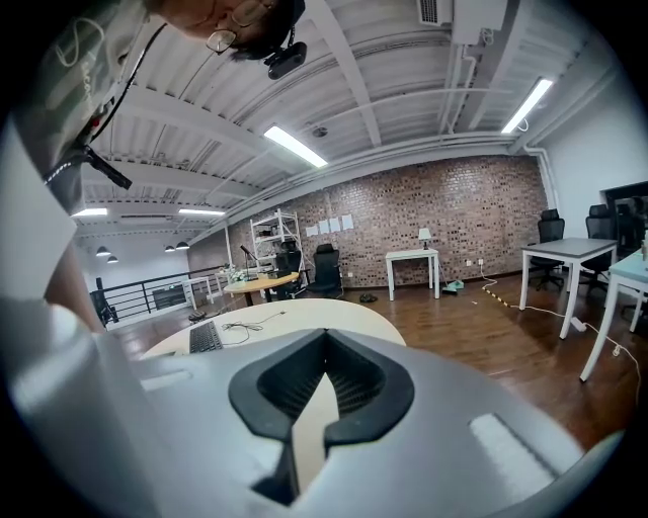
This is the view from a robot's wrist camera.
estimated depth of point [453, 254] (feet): 7.7
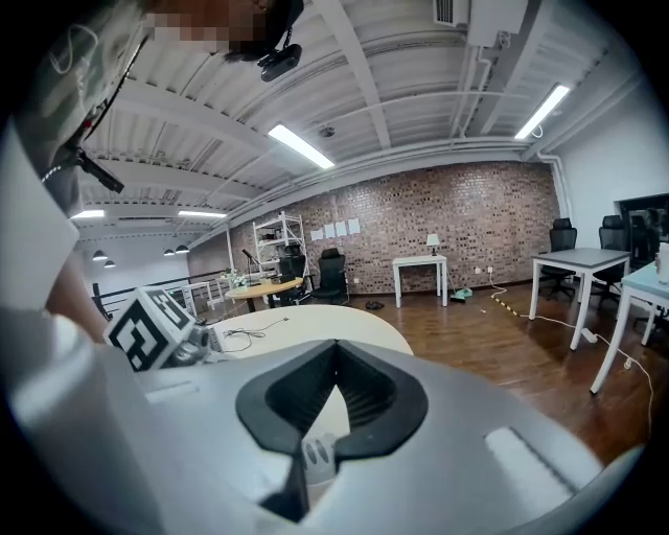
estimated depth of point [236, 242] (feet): 14.9
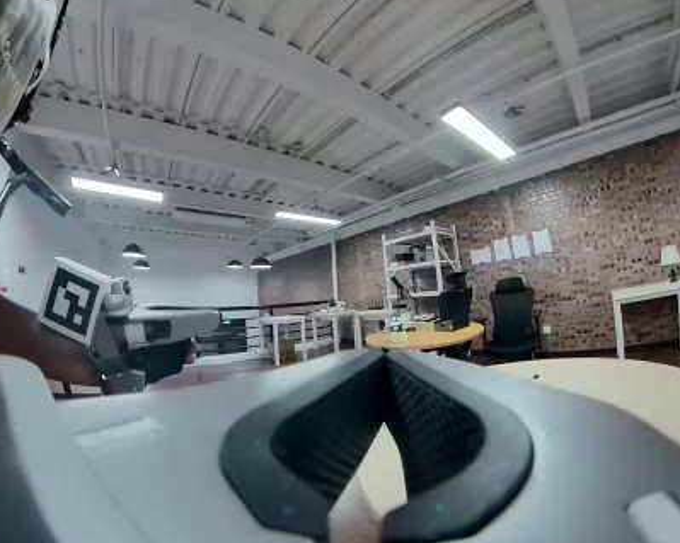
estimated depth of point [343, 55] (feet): 5.3
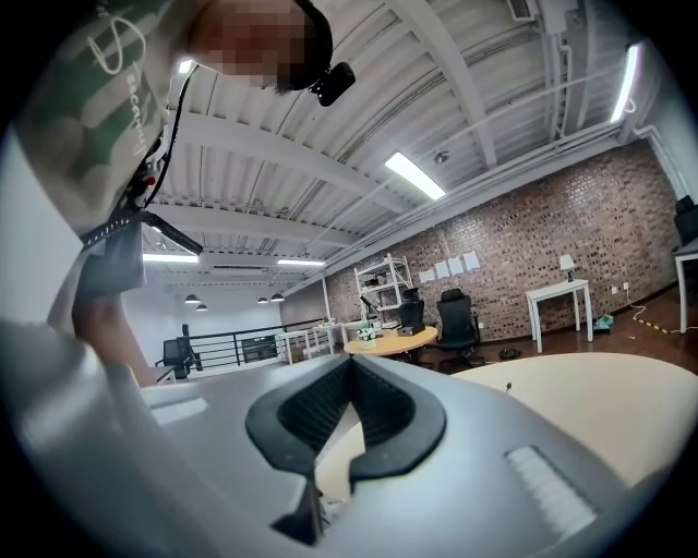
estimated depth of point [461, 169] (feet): 7.2
